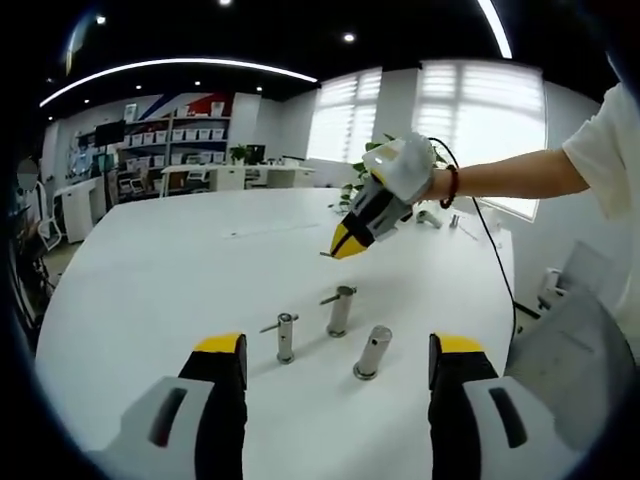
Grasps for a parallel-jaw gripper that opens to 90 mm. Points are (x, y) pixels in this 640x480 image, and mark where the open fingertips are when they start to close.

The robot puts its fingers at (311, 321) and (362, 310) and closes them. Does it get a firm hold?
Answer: Yes

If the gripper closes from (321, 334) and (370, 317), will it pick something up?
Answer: No

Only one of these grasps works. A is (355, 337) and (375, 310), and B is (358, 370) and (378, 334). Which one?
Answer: B

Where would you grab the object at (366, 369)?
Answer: [[359, 341], [388, 364]]

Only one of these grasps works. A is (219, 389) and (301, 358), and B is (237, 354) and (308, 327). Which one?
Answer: B

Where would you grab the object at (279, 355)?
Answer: [[253, 331], [313, 347]]

